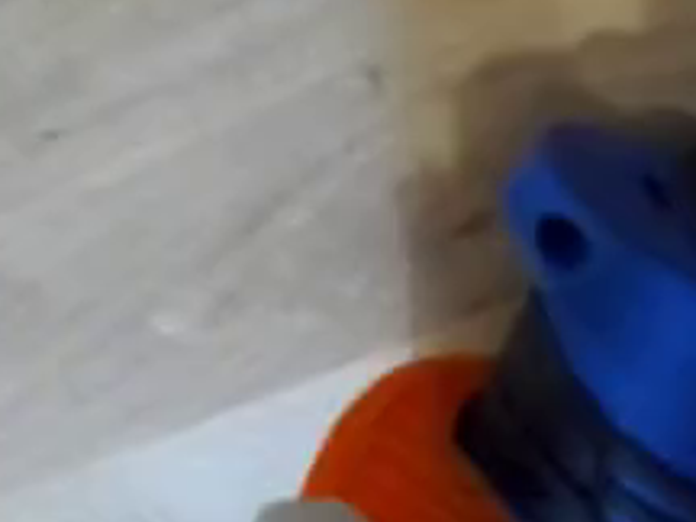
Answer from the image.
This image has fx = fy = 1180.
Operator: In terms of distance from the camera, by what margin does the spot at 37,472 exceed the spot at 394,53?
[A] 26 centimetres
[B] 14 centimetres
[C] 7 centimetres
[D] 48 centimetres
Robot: [C]
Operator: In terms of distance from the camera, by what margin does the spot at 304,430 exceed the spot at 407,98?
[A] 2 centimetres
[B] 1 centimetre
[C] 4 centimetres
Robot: [C]
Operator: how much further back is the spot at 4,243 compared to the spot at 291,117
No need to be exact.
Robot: 3 centimetres.
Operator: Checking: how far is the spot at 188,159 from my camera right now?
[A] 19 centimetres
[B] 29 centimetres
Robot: [A]
